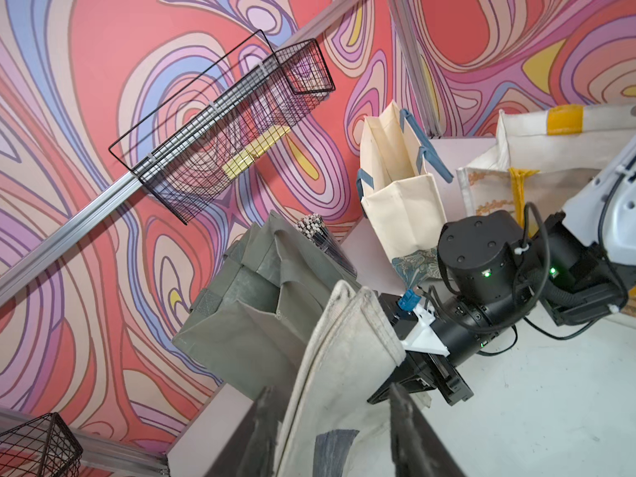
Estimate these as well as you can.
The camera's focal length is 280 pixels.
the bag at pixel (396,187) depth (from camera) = 45.4 cm
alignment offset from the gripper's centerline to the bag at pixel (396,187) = Right by 10.8 cm, then down by 3.9 cm
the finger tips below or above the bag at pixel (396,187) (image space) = Below
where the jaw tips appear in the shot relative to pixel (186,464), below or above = Above
